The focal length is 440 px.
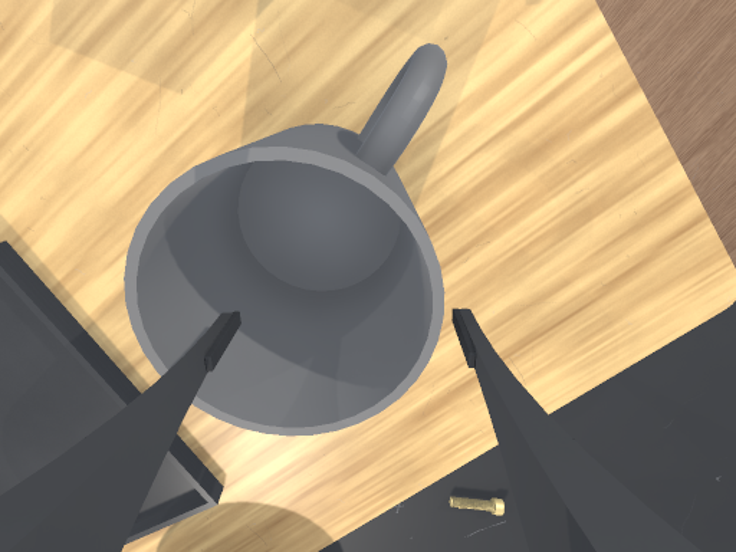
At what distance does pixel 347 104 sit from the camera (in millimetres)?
189

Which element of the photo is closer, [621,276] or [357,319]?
[357,319]

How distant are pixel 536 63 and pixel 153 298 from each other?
0.568ft

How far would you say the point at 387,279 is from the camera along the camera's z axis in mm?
190

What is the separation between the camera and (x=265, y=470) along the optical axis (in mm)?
265

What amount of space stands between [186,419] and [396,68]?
214mm

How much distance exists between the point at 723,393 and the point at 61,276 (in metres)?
0.362

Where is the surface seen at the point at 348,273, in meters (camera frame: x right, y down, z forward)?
(-0.009, -0.001, 0.214)

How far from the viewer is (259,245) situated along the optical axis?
8.19 inches

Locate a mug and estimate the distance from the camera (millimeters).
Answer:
[298,269], 213 millimeters

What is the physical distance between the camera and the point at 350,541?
0.957 ft

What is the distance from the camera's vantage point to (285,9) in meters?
0.176

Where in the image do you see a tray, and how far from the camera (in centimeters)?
(72,400), 24.0 centimeters

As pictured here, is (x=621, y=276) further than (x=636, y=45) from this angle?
No

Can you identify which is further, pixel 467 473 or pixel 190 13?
pixel 467 473

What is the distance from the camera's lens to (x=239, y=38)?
0.589 feet

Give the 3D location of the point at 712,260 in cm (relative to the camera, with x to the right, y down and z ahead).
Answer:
(17.1, -0.7, 21.9)

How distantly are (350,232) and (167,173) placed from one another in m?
0.087

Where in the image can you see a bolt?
[479, 505]

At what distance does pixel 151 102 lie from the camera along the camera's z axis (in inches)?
7.40
